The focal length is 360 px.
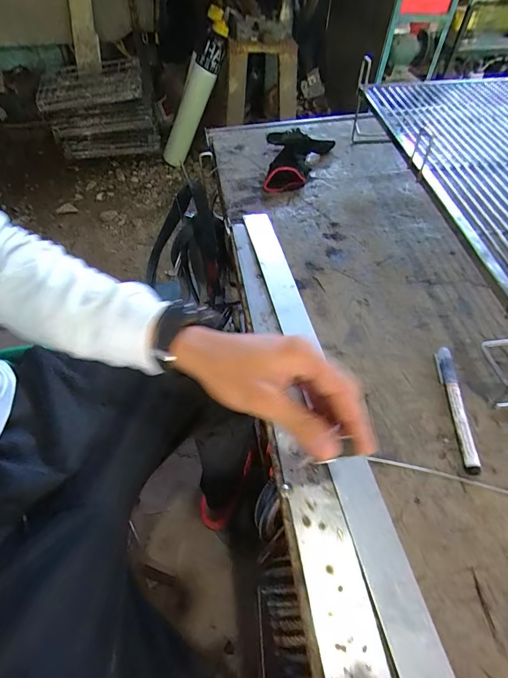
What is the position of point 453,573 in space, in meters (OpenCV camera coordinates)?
(0.160, 0.189, 0.288)

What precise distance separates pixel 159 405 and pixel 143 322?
9.45 inches

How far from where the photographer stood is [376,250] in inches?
20.97

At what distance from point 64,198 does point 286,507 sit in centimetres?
237.1

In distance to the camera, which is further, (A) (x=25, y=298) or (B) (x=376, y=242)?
(B) (x=376, y=242)

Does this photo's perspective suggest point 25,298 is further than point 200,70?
No

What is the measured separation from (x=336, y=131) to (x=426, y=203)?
12.48 inches

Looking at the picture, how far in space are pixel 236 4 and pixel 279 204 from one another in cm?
172.8

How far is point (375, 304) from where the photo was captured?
18.28 inches

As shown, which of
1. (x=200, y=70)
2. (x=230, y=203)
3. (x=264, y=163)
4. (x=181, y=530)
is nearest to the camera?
(x=230, y=203)

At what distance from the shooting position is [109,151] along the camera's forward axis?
222.2 cm

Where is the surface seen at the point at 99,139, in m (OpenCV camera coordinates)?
(-0.951, -1.229, 2.210)

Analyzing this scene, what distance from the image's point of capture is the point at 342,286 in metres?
0.49

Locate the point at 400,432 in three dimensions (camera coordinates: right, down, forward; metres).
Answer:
(0.148, 0.094, 0.361)

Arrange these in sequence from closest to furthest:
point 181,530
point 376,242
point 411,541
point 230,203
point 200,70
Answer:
1. point 411,541
2. point 376,242
3. point 230,203
4. point 181,530
5. point 200,70

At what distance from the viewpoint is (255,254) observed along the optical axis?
0.52 meters

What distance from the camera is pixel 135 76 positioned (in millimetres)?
2129

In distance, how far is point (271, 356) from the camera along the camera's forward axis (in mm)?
265

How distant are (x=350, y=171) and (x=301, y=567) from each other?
64.7 cm

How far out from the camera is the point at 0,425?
38.5 centimetres

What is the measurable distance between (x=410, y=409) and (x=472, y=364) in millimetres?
100

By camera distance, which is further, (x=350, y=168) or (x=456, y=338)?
(x=350, y=168)

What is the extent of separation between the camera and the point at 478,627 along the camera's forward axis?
0.877ft
